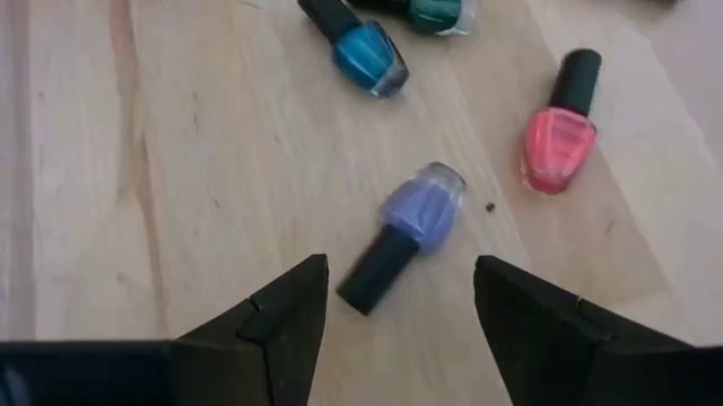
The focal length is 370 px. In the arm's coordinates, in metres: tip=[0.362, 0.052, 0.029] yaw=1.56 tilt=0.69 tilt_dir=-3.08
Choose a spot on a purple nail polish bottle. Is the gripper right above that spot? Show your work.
Purple nail polish bottle: at (420, 209)
Going straight down, the gripper lands at: (396, 275)
Error right in the picture ≈ 0.010 m
Error up in the picture ≈ 0.024 m
Picture right, in the arm's axes = (cos(yaw), sin(yaw)) = (cos(1.56), sin(1.56)) = (0.011, 1.000)
Picture up, in the arm's axes = (-sin(yaw), cos(yaw)) = (-1.000, 0.011)
Move = error right × picture right + error up × picture up = 0.010 × (0.011, 1.000) + 0.024 × (-1.000, 0.011) = (-0.024, 0.010) m
New position = tip + move = (0.362, 0.052) + (-0.024, 0.010) = (0.338, 0.062) m
Length of the move = √((-0.024)² + 0.010²) = 0.026 m
Lined up (within 0.02 m)? 0.026 ≥ 0.02, so no
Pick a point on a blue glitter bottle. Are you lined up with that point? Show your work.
Blue glitter bottle: at (365, 54)
Going straight down, the gripper lands at: (396, 275)
Error right in the picture ≈ -0.010 m
Error up in the picture ≈ 0.091 m
Picture right, in the arm's axes = (cos(yaw), sin(yaw)) = (cos(1.56), sin(1.56)) = (0.011, 1.000)
Picture up, in the arm's axes = (-sin(yaw), cos(yaw)) = (-1.000, 0.011)
Move = error right × picture right + error up × picture up = -0.010 × (0.011, 1.000) + 0.091 × (-1.000, 0.011) = (-0.091, -0.009) m
New position = tip + move = (0.362, 0.052) + (-0.091, -0.009) = (0.271, 0.043) m
Length of the move = √((-0.091)² + (-0.009)²) = 0.091 m
Lined up (within 0.02 m)? 0.091 ≥ 0.02, so no
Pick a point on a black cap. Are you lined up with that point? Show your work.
Black cap: at (576, 80)
Going straight down, the gripper lands at: (396, 275)
Error right in the picture ≈ 0.078 m
Error up in the picture ≈ 0.081 m
Picture right, in the arm's axes = (cos(yaw), sin(yaw)) = (cos(1.56), sin(1.56)) = (0.011, 1.000)
Picture up, in the arm's axes = (-sin(yaw), cos(yaw)) = (-1.000, 0.011)
Move = error right × picture right + error up × picture up = 0.078 × (0.011, 1.000) + 0.081 × (-1.000, 0.011) = (-0.080, 0.079) m
New position = tip + move = (0.362, 0.052) + (-0.080, 0.079) = (0.282, 0.131) m
Length of the move = √((-0.080)² + 0.079²) = 0.112 m
Lined up (within 0.02 m)? 0.112 ≥ 0.02, so no
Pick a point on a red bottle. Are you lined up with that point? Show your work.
Red bottle: at (560, 133)
Going straight down, the gripper lands at: (396, 275)
Error right in the picture ≈ 0.065 m
Error up in the picture ≈ 0.054 m
Picture right, in the arm's axes = (cos(yaw), sin(yaw)) = (cos(1.56), sin(1.56)) = (0.011, 1.000)
Picture up, in the arm's axes = (-sin(yaw), cos(yaw)) = (-1.000, 0.011)
Move = error right × picture right + error up × picture up = 0.065 × (0.011, 1.000) + 0.054 × (-1.000, 0.011) = (-0.053, 0.066) m
New position = tip + move = (0.362, 0.052) + (-0.053, 0.066) = (0.309, 0.118) m
Length of the move = √((-0.053)² + 0.066²) = 0.085 m
Lined up (within 0.02 m)? 0.085 ≥ 0.02, so no
